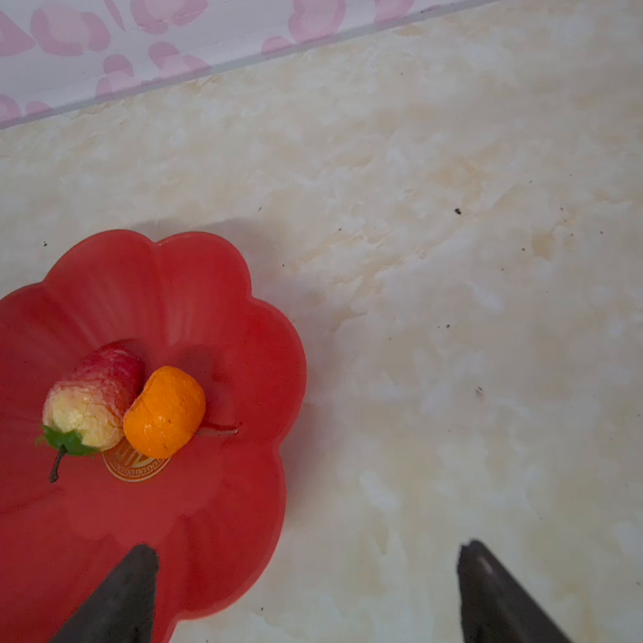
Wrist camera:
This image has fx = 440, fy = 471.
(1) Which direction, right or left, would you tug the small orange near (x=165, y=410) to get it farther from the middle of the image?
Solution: left
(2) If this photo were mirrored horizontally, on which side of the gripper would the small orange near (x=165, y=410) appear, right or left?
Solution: right
